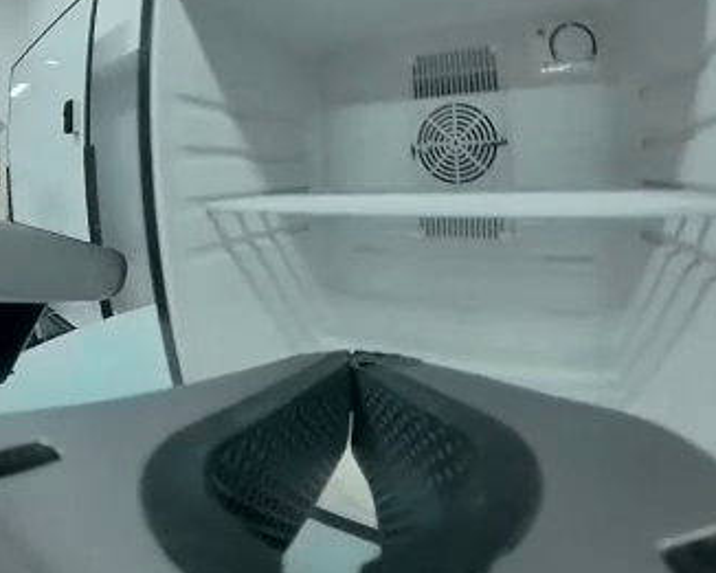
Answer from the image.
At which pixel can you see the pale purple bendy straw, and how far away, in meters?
The camera can't see the pale purple bendy straw from here.
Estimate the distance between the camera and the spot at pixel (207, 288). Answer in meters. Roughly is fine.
Roughly 0.27 m from the viewpoint.
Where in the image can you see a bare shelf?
(468, 207)
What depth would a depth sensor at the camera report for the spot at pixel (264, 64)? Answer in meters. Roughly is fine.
I'd say 0.27 m.
